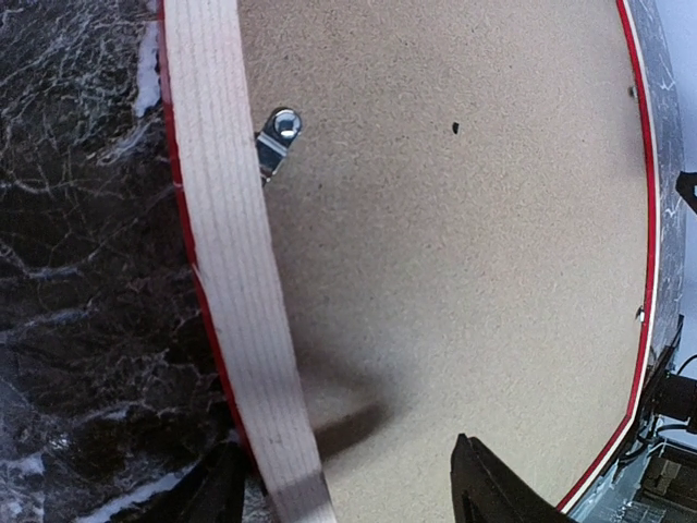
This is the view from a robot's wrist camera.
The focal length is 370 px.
How far off are the gripper fingertips from the metal turn clip seen at x=278, y=140, in centimetres? -> 8.6 centimetres
